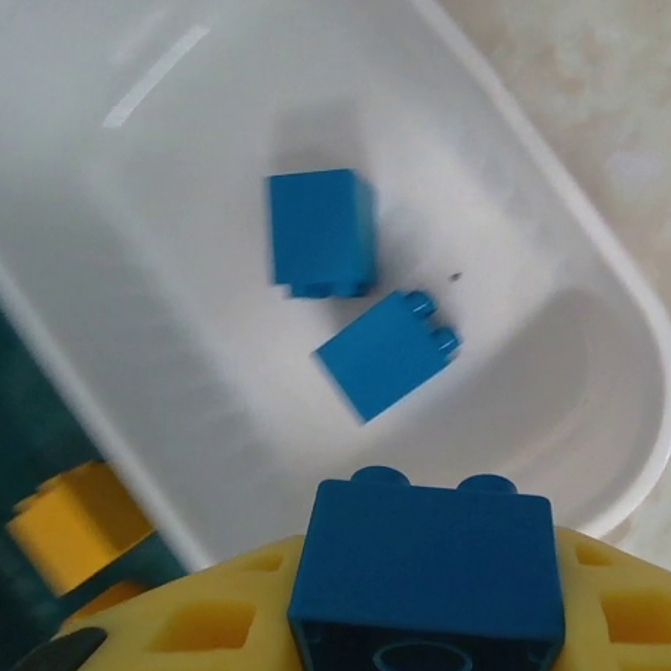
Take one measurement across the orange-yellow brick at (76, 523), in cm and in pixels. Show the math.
Actual span ≈ 4.2 cm
Opposite edges: (47, 483), (106, 564)
Span in the image = √((106 − 47)² + (564 − 483)²) = 100 px
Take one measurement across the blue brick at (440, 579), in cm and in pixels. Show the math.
Actual span ≈ 2.9 cm
Opposite edges: (296, 579), (559, 579)
Span in the image = 559 − 296 = 263 px
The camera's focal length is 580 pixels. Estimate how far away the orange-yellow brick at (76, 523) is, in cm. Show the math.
Distance = focal length × actual span ÷ span in the image = 580 × 4.2 ÷ 100 = 24.4 cm
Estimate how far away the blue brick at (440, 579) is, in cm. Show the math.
Distance = focal length × actual span ÷ span in the image = 580 × 2.9 ÷ 263 = 6.4 cm
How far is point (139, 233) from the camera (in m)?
0.242
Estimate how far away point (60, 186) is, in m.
0.223
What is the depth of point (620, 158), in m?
0.211
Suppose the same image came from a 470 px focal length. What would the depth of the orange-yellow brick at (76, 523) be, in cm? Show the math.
Distance = focal length × actual span ÷ span in the image = 470 × 4.2 ÷ 100 = 19.7 cm
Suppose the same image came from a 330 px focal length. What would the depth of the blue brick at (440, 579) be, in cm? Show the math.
Distance = focal length × actual span ÷ span in the image = 330 × 2.9 ÷ 263 = 3.6 cm
